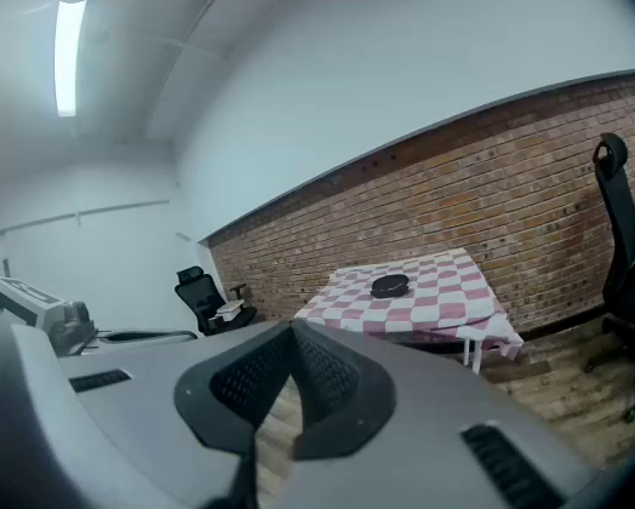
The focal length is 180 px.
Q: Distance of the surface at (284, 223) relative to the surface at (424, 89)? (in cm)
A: around 134.9 centimetres
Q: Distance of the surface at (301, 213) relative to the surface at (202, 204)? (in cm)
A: around 139.9 centimetres
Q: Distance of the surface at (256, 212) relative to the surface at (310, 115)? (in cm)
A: around 101.5 centimetres
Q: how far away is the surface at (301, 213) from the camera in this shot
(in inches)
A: around 55.9 inches
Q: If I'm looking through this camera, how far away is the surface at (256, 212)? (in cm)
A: around 167.3 centimetres
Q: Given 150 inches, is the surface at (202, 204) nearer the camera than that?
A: yes
